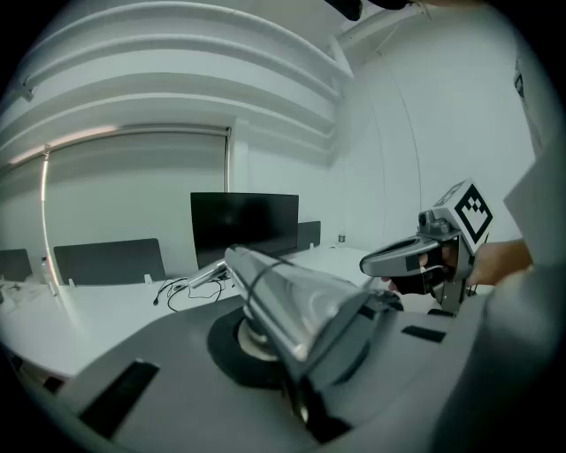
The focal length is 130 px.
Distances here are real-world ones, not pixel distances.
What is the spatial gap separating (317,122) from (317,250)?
4.077ft

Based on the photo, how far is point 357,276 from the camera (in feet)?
2.186

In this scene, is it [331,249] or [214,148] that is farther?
[331,249]

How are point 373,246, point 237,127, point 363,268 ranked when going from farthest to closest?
point 373,246 > point 237,127 > point 363,268

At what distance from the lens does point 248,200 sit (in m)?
0.653

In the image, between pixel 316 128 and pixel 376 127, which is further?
pixel 316 128

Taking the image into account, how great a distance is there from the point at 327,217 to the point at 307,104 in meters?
1.076

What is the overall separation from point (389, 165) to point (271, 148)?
976 mm

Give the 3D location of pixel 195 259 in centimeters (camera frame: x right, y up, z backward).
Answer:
(-65.2, -25.8, -87.7)

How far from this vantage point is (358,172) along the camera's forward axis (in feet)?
3.553

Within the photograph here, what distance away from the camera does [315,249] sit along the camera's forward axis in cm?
114.6

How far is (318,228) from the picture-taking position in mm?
1196

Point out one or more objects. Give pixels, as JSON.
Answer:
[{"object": "lamp", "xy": [292, 296]}]

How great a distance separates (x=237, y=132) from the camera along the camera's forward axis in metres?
0.765

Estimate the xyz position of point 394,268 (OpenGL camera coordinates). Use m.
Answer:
(0.135, -0.053, -0.130)

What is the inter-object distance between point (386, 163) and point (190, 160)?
1.531m

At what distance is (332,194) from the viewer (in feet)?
4.266

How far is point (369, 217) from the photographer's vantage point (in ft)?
3.501
